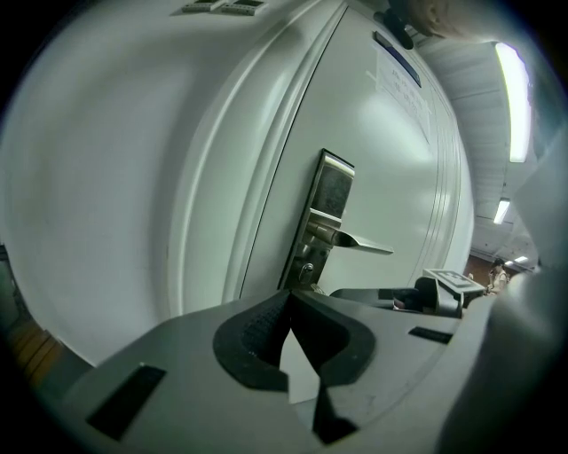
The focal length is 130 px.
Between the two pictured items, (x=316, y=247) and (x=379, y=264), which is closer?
(x=316, y=247)

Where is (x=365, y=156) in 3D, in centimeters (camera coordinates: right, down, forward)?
(15.1, -13.4, 21.9)

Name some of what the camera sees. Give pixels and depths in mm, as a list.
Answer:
- lock plate (331, 217): 203 mm

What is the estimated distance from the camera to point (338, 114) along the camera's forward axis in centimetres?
18.9

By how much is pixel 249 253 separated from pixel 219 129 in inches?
6.69

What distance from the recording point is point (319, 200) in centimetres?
19.6

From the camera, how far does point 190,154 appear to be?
4.97 inches

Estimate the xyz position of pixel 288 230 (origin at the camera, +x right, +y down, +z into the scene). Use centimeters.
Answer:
(0.4, 0.8, 20.2)

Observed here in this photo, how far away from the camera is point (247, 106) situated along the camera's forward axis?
0.135m

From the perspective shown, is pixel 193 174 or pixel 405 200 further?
pixel 405 200

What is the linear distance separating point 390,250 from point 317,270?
0.417 feet

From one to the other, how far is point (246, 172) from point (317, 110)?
0.161 metres

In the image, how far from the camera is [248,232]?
184 millimetres

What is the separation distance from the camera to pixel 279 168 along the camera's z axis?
0.182 m

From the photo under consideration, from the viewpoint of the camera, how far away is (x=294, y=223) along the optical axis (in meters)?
0.203

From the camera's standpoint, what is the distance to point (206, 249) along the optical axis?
0.521 ft

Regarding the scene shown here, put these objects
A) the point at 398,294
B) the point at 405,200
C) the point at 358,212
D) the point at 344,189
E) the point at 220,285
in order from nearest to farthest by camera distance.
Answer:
the point at 398,294
the point at 220,285
the point at 344,189
the point at 358,212
the point at 405,200

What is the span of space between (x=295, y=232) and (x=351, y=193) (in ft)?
0.414
